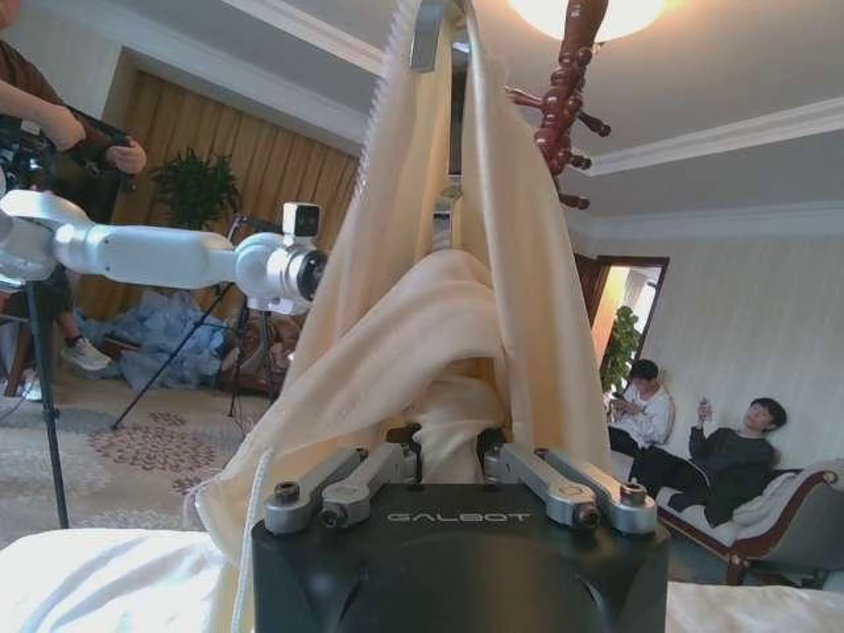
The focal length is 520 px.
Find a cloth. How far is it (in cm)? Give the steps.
Position in the image: (649, 427)
Edge pixels: (635, 441), (657, 390)
Apparent size = √((657 − 635)² + (441 − 390)²) = 56 px
Real size ≈ 44.3 cm
Distance = focal length × real size ÷ apparent size = 520 × 44.3 ÷ 56 = 411.4 cm
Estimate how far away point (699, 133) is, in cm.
326.2
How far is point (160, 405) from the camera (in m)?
3.049
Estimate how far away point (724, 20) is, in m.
2.240
